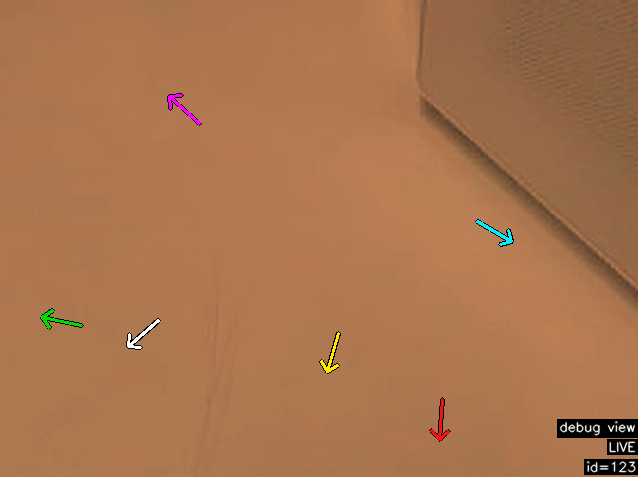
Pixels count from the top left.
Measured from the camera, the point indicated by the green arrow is 0.49 metres away.
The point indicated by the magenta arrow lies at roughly 0.59 metres from the camera.
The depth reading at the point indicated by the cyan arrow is 0.51 metres.
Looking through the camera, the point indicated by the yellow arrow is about 0.47 metres away.
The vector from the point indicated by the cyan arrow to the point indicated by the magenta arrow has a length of 0.19 metres.
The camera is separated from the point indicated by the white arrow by 0.48 metres.
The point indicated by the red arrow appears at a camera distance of 0.44 metres.
